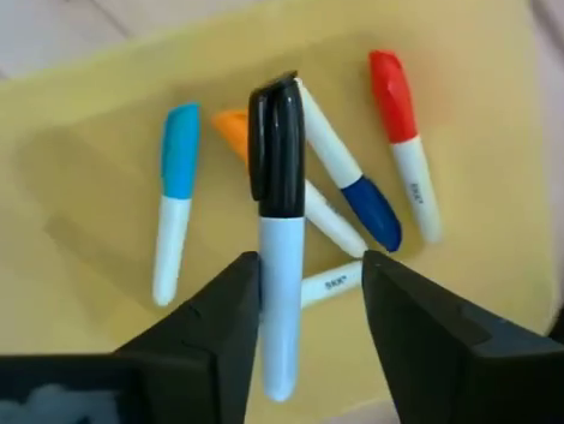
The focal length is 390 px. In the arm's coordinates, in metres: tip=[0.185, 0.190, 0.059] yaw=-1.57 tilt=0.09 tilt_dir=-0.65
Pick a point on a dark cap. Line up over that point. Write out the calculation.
Dark cap: pixel (281, 160)
Where the gripper would land: (297, 210)
Offset right in the picture ≈ -0.011 m
Offset up in the picture ≈ 0.032 m
Picture right, in the arm's axes = (cos(yaw), sin(yaw)) = (cos(-1.57), sin(-1.57)) = (0.001, -1.000)
Picture up, in the arm's axes = (-sin(yaw), cos(yaw)) = (1.000, 0.001)
Move = offset right × picture right + offset up × picture up = -0.011 × (0.001, -1.000) + 0.032 × (1.000, 0.001) = (0.032, 0.011) m
Target = tip + move = (0.185, 0.190) + (0.032, 0.011) = (0.217, 0.201) m
Distance to move = √(0.032² + 0.011²) = 0.034 m
Lined up to begin with (within 0.02 m)? 0.034 ≥ 0.02, so no
